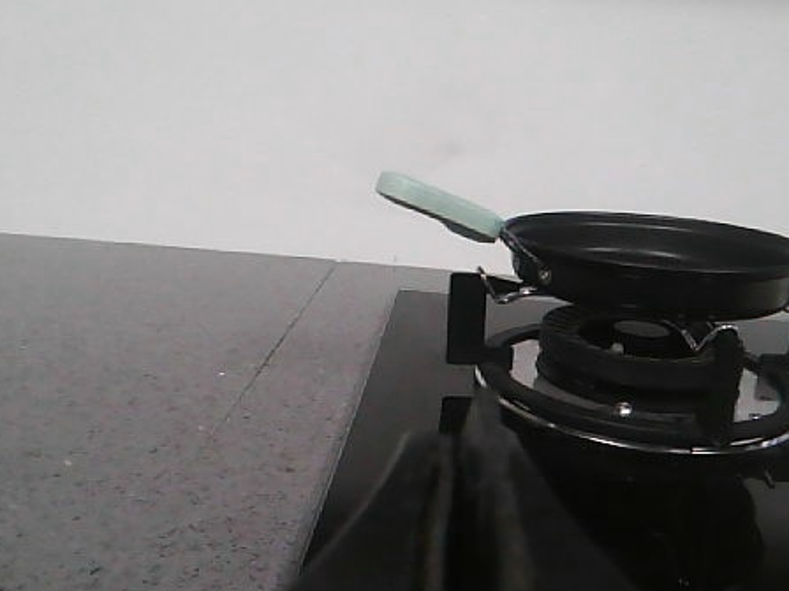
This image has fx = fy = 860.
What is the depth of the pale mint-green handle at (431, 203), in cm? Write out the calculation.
Actual span ≈ 5.8 cm
Edge pixels: (377, 181), (499, 232)
Apparent span = √((499 − 377)² + (232 − 181)²) = 132 px
Distance from the camera = focal length × actual span / apparent span = 860 × 5.8 / 132 = 37.8 cm
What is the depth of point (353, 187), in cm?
73.0
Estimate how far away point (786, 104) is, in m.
0.71
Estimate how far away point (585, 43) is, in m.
0.69
